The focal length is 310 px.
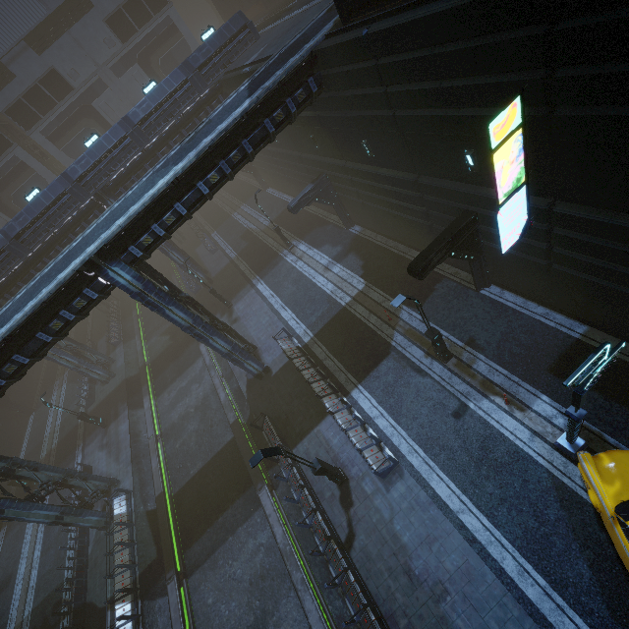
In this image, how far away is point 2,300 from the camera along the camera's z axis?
24.3 m

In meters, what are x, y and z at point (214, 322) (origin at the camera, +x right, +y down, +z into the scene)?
(-5.95, 0.50, 18.75)

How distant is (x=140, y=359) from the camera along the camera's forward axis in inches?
1253

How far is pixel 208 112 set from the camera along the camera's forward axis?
2512 cm

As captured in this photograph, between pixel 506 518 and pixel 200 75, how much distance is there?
31.6 meters

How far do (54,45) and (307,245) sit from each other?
39237 millimetres

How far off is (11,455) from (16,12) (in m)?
46.7

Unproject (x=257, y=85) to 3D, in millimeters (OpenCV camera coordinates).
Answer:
(-2588, -10330, 14156)

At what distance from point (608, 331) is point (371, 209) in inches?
543

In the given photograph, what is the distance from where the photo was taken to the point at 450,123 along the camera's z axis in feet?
35.0

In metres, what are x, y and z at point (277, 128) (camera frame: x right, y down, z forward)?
(-1.72, -8.67, 14.64)

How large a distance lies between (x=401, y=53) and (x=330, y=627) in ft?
69.9

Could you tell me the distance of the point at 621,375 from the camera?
38.1 ft

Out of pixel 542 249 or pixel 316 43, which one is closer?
pixel 542 249

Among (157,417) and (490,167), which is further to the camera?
(157,417)

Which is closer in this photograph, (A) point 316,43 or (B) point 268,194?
(A) point 316,43

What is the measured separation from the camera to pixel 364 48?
1114 centimetres

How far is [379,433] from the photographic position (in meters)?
15.0

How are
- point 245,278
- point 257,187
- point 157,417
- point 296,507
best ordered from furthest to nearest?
point 257,187 → point 245,278 → point 157,417 → point 296,507

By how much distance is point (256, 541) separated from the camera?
16234 millimetres

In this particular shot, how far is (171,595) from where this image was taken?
16.2 meters

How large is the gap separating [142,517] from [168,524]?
2.60 meters

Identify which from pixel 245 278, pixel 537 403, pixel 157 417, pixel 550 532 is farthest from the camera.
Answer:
pixel 245 278
